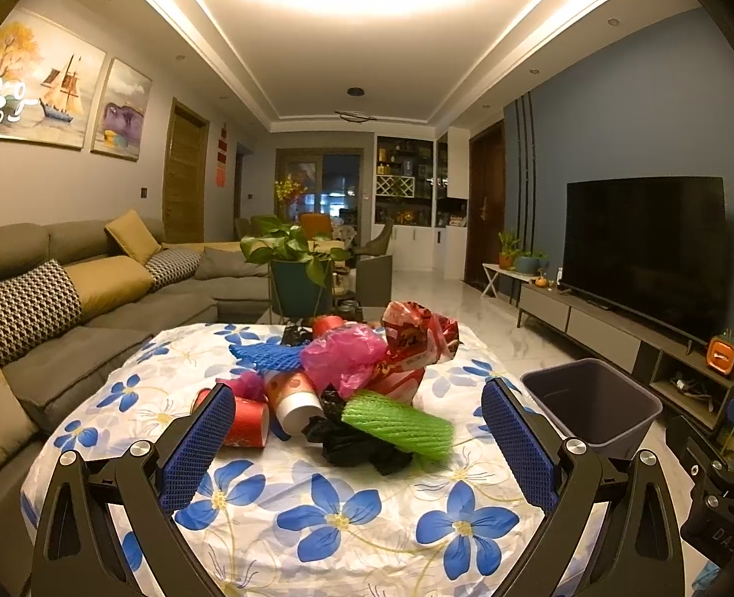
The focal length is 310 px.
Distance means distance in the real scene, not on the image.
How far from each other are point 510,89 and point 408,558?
3.719 meters

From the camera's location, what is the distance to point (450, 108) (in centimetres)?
362.8

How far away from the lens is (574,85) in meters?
1.632

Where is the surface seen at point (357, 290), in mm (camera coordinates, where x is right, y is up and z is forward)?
(-73, 59, 2245)

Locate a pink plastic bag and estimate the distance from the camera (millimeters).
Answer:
(346, 355), 351 millimeters

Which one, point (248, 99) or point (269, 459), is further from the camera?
point (248, 99)

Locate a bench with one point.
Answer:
[313,511]

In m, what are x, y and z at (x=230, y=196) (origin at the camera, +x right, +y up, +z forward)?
(-2.023, 1.524, 4.001)

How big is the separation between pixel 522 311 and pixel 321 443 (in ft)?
7.862

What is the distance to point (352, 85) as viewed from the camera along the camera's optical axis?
10.386ft

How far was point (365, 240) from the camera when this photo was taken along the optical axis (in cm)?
503.0

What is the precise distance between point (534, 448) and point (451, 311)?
9.382 ft

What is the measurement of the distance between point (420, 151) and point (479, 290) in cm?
270.5

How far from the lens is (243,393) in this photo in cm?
34.4

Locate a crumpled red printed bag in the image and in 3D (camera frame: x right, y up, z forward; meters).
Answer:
[415,343], at (0.057, -0.052, 0.350)

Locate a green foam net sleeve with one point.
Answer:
(398, 425)

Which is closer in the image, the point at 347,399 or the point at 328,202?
the point at 347,399

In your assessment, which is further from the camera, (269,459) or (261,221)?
(261,221)

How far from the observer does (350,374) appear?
0.343m

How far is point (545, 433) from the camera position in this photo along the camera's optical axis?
7.0cm

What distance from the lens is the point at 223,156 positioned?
354.1 centimetres

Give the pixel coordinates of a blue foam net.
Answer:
[264,355]

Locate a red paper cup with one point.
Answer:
(249, 422)
